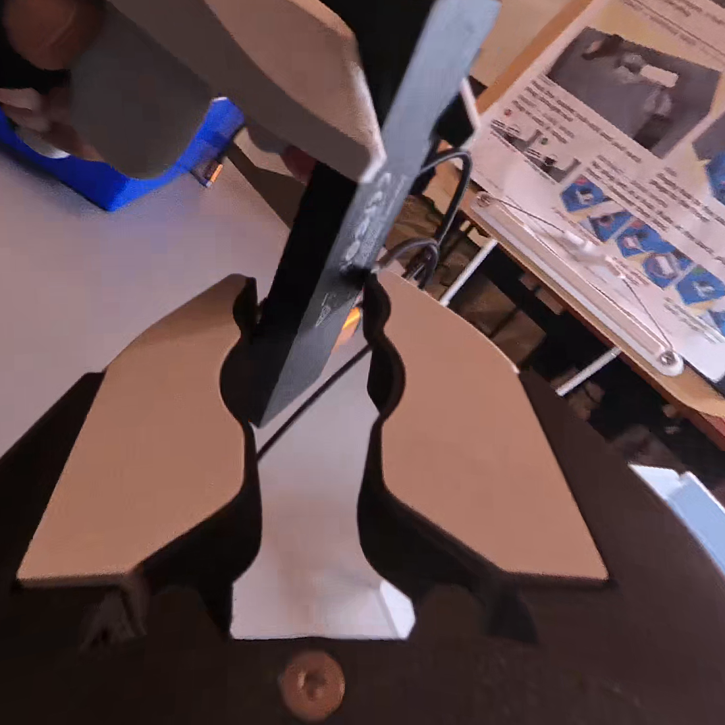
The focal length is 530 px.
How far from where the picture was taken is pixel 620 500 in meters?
0.077

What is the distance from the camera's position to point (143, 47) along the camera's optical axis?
0.090 m

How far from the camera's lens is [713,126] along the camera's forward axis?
433 millimetres

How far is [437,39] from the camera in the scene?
0.083 meters

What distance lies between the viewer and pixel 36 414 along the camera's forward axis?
0.235 meters

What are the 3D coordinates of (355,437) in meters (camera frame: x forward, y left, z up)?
(0.387, 0.008, -0.050)

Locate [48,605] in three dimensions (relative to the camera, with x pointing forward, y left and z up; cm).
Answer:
(6.0, 3.6, -2.7)

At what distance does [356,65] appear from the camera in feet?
0.263

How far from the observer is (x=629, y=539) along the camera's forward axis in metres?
0.073

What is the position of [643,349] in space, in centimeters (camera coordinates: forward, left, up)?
(43.1, -21.1, 1.5)

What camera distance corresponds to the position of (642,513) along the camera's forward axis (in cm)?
7.6

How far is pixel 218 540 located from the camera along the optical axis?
70mm
